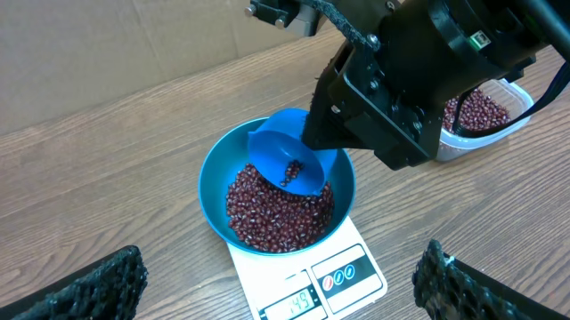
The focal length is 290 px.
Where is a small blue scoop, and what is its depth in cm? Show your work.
Pixel: (276, 147)
Endpoints: (266, 120), (320, 190)
Size in the image = √((320 − 266)² + (190 − 120)²) = 88 px
Actual size ≈ 8.8 cm
Distance = focal length × actual size ÷ size in the image = 290 × 8.8 ÷ 88 = 29.0 cm
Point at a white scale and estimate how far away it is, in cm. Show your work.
Pixel: (313, 284)
Endpoints: (244, 291), (374, 261)
Size in the image = √((374 − 244)² + (291 − 261)²) = 133 px
Actual size ≈ 15.6 cm
Distance = focal length × actual size ÷ size in the image = 290 × 15.6 ÷ 133 = 34.0 cm
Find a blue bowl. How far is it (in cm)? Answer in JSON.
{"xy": [226, 160], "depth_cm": 35.6}
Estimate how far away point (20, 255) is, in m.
0.373
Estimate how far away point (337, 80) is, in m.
0.137
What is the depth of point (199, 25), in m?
0.499
